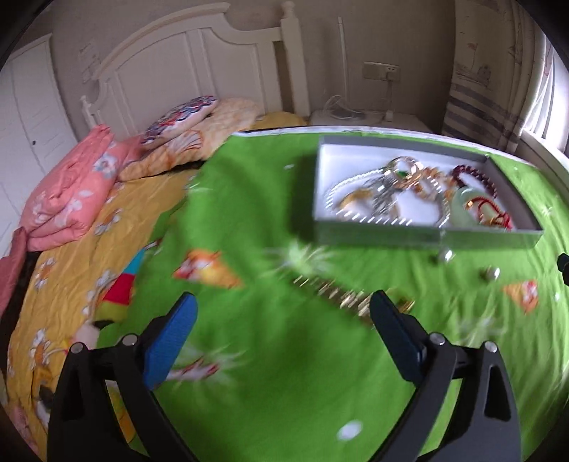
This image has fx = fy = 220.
depth check: the spot at pixel (215, 325) vs the spot at pixel (127, 276), which is farther
(a) the spot at pixel (127, 276)
(b) the spot at pixel (215, 325)
a
Would the spot at pixel (161, 267) be more than 400 millimetres from the camera in this shot?
(a) Yes
(b) No
b
In this image, which is closer: the spot at pixel (451, 300) or the spot at pixel (350, 203)?
(a) the spot at pixel (451, 300)
(b) the spot at pixel (350, 203)
a
what depth is the spot at pixel (179, 362) at
(a) 92 millimetres
(b) 64 millimetres
(c) 45 millimetres
(d) 131 millimetres
d
distance from camera to the spot at pixel (260, 247)?
(a) 196 millimetres
(b) 429 millimetres
a
